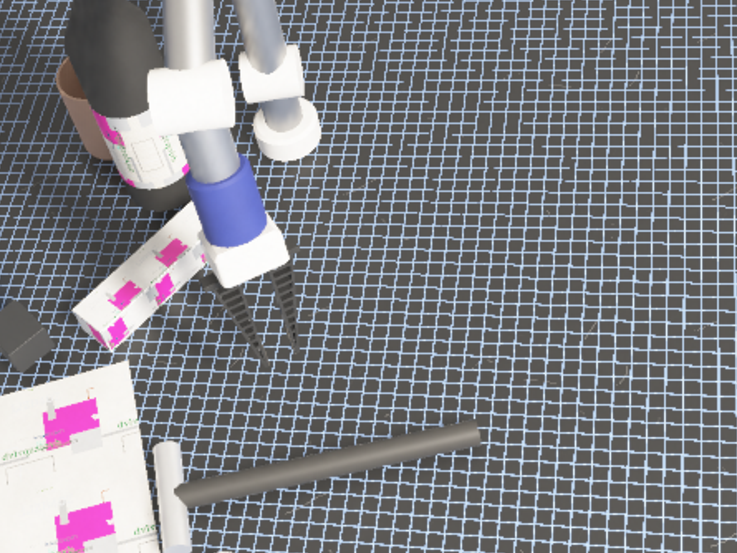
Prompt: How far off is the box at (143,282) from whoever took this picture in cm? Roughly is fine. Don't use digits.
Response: One hundred forty-one centimetres.

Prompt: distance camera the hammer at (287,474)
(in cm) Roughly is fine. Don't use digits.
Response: One hundred twenty-eight centimetres.

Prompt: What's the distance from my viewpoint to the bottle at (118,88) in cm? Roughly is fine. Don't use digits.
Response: One hundred thirty-five centimetres.

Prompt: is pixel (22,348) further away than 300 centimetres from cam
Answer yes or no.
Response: No.

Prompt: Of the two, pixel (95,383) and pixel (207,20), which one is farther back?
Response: Pixel (95,383).

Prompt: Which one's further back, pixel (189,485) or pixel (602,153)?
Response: Pixel (602,153).

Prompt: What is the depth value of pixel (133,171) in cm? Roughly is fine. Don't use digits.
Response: One hundred forty-six centimetres.

